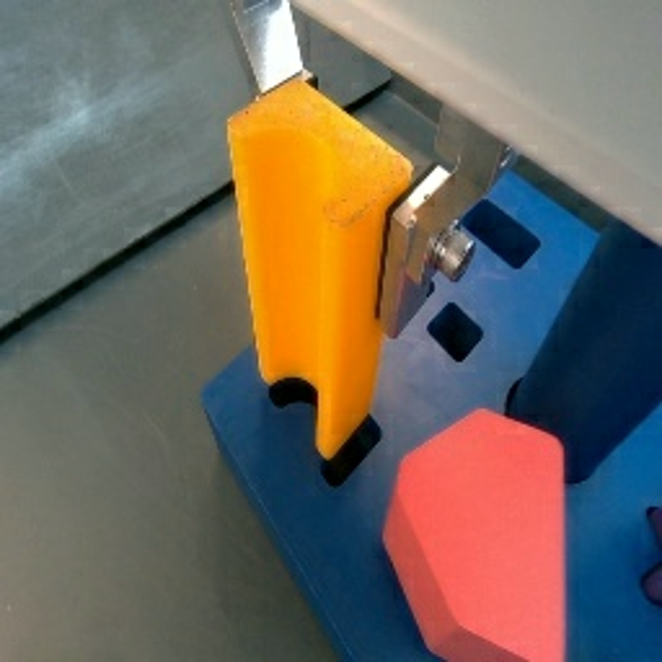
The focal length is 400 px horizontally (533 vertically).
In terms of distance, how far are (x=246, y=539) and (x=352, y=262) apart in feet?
0.49

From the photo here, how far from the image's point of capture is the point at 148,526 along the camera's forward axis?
218 mm

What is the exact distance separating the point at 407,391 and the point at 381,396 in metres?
0.01

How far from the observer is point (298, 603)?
20.0 centimetres

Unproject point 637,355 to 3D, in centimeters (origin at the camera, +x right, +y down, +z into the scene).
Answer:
(9.6, 0.6, 12.2)

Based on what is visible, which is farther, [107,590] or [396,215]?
[107,590]

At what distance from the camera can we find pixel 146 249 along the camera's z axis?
1.028ft

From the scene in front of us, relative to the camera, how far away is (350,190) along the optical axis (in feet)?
0.35

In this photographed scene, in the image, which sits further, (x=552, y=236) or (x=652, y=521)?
(x=552, y=236)

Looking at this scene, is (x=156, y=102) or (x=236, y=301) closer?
(x=236, y=301)

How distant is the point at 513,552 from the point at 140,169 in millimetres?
306

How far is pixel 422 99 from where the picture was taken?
39.4cm

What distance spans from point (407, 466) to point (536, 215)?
7.40 inches

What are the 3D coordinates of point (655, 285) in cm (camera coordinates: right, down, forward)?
(9.1, -0.9, 10.9)

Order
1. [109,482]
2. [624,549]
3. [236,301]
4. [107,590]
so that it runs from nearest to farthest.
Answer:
[624,549], [107,590], [109,482], [236,301]

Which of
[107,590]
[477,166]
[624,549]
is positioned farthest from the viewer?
[107,590]

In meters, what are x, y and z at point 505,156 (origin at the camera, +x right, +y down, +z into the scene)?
(0.042, -0.030, 0.093)

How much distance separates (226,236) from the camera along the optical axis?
319 mm

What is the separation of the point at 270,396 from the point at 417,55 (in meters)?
0.14

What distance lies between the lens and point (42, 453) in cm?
23.7

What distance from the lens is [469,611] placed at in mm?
109

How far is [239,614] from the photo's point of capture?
0.651ft

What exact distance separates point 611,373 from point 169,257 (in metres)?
0.28
